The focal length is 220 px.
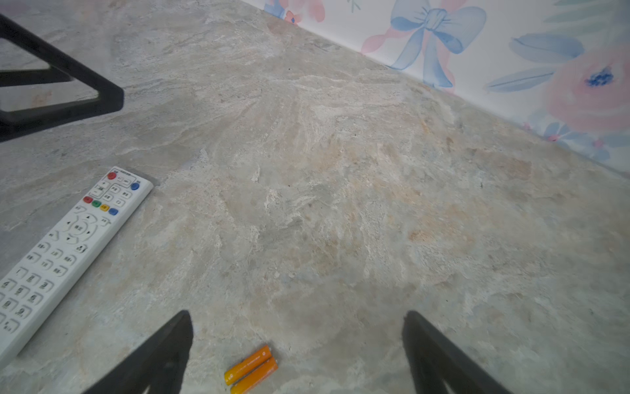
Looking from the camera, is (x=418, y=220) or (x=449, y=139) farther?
(x=449, y=139)

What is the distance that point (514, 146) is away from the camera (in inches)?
14.41

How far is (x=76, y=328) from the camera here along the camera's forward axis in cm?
20.3

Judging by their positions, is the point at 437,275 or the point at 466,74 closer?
the point at 437,275

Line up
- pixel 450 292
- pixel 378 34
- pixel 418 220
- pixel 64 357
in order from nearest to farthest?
pixel 64 357
pixel 450 292
pixel 418 220
pixel 378 34

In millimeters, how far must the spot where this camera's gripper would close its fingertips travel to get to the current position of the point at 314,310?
149

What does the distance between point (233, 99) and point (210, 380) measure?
0.332 meters

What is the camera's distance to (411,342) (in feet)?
0.287

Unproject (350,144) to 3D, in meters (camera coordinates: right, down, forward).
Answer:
(0.079, -0.073, 0.331)

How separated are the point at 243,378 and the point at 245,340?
2.7cm

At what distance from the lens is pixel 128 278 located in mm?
225

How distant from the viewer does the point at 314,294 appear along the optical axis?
0.776ft

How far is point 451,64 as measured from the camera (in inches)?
15.85

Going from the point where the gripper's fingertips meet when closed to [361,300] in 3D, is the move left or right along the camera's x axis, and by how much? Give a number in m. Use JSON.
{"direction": "right", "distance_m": 0.070}

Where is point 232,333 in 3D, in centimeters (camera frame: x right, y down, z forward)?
(-6.4, 12.4, 21.4)

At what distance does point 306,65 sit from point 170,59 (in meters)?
0.230

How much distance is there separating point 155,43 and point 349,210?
425 mm

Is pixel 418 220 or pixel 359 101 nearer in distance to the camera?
pixel 418 220

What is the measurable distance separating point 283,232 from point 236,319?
3.77 inches

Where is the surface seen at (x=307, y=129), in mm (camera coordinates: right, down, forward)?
(14, -96, 336)

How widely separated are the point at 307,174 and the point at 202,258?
0.526ft

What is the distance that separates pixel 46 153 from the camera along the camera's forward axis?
275mm

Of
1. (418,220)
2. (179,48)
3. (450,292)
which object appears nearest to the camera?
(450,292)

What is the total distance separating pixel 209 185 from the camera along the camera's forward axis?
279 millimetres

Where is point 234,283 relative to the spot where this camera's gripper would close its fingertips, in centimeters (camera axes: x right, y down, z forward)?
(-6.6, 3.5, 13.9)

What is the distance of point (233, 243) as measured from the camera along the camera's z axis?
0.823ft

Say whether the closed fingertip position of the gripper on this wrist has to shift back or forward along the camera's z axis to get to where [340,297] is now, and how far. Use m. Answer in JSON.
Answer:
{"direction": "forward", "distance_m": 0.143}
